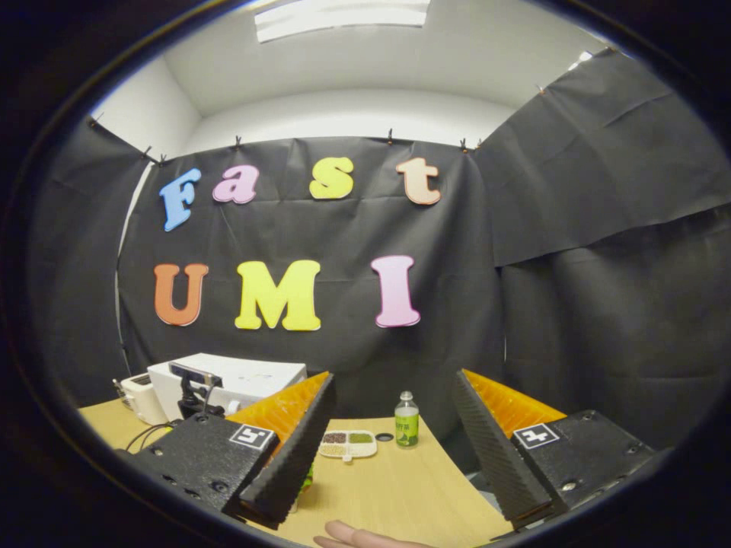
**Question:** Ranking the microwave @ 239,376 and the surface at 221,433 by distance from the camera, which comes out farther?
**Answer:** microwave @ 239,376

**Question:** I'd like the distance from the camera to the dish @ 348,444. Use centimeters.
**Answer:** 53.5

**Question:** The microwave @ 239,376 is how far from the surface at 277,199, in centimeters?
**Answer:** 81.6

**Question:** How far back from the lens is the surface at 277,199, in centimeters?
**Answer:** 99.1

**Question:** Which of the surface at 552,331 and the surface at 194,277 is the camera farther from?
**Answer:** surface at 194,277

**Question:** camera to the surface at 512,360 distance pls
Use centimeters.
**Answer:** 78.7

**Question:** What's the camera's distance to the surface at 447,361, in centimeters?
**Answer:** 88.9

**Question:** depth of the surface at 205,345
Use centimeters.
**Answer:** 83.5

